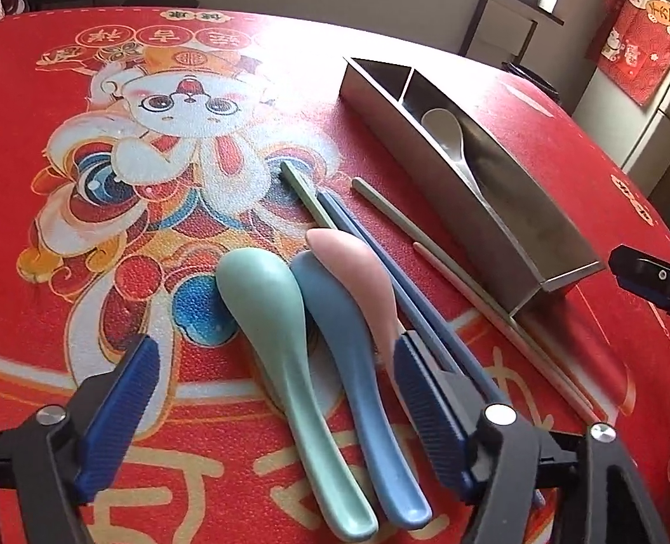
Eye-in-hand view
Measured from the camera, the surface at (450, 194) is 255 millimeters away.
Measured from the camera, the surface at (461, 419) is 80 millimeters away.
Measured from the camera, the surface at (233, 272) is 174 millimeters away.
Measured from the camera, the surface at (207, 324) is 169 millimeters away.
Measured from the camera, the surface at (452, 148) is 322 millimeters away.
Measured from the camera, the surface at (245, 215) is 218 millimeters away.
